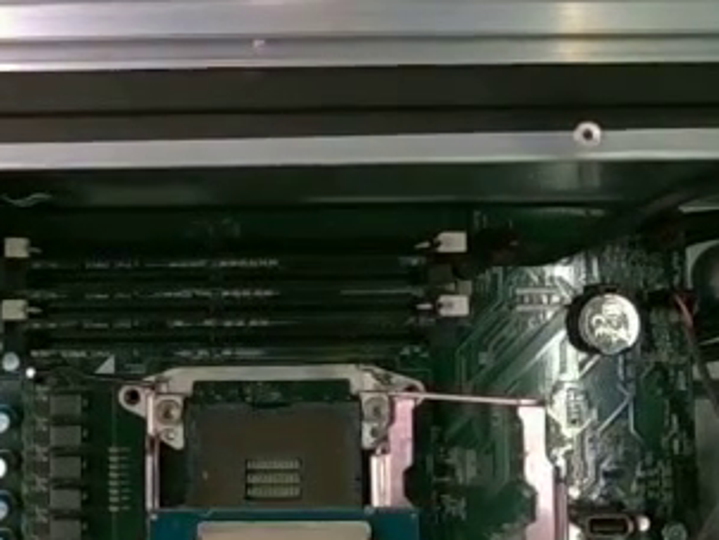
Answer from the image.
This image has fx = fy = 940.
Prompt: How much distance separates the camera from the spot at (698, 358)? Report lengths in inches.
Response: 12.4

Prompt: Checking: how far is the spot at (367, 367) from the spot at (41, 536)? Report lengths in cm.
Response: 12.3

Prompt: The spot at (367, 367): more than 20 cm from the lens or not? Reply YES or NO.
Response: YES

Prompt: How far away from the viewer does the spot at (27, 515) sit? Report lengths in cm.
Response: 30.7

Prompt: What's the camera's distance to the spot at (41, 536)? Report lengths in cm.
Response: 30.7

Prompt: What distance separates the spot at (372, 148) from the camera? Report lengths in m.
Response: 0.177

